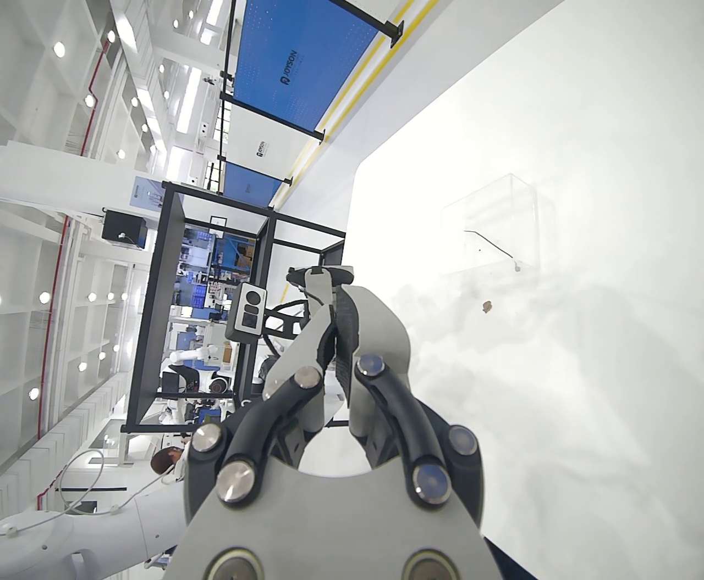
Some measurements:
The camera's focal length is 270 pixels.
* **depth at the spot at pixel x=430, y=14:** 1537 millimeters
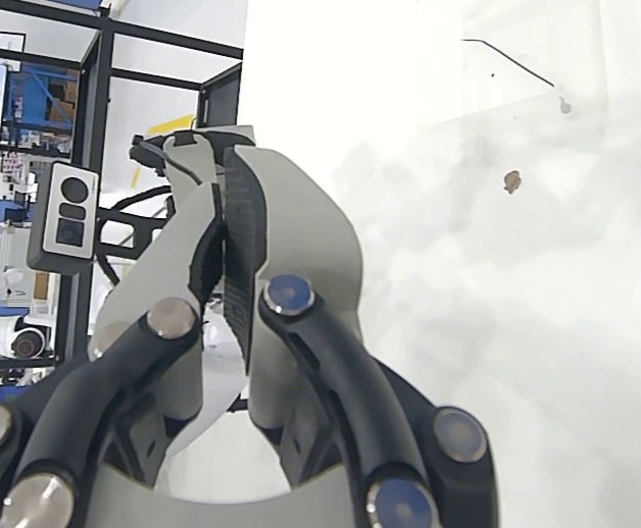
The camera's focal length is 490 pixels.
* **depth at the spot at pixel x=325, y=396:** 81 millimeters
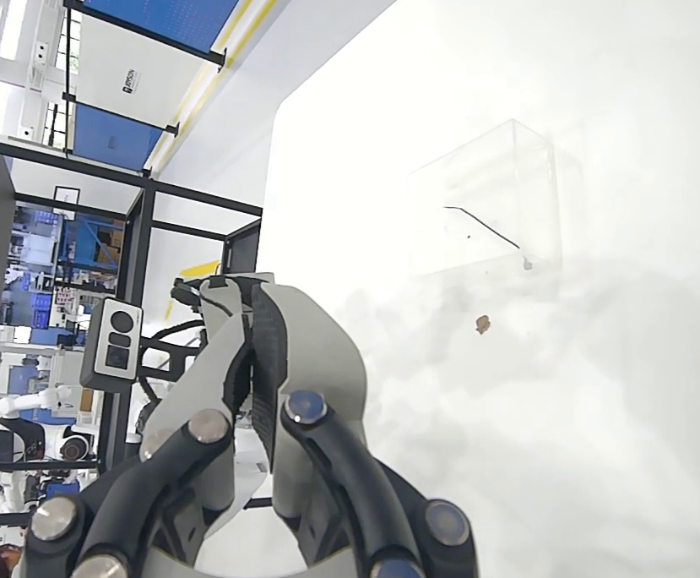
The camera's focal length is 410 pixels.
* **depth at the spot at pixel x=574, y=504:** 268 millimeters
